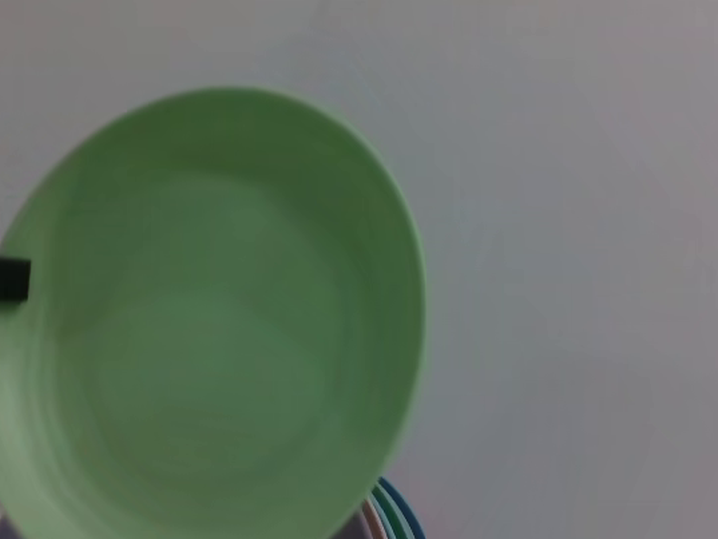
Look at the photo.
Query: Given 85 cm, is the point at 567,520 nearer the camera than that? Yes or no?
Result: yes
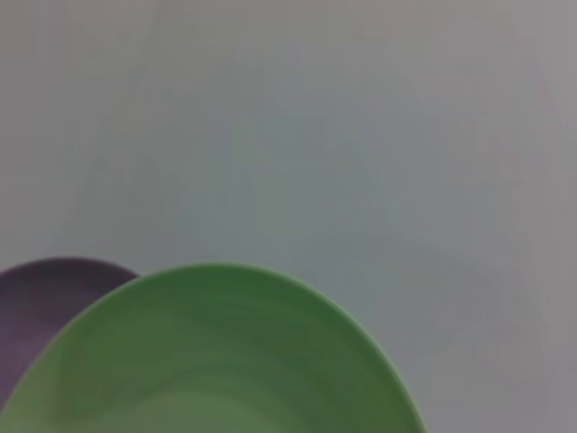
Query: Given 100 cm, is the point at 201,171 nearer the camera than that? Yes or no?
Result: yes
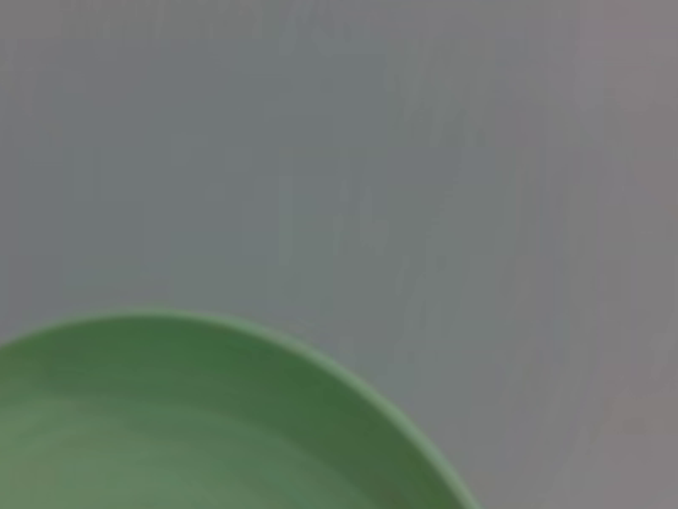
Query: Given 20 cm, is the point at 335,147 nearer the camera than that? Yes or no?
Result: no
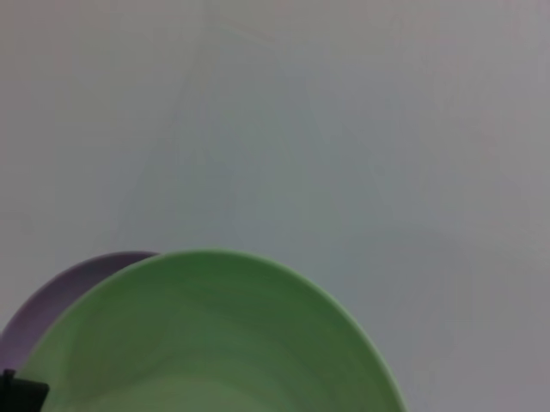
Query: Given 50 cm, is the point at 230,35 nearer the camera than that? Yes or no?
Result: no
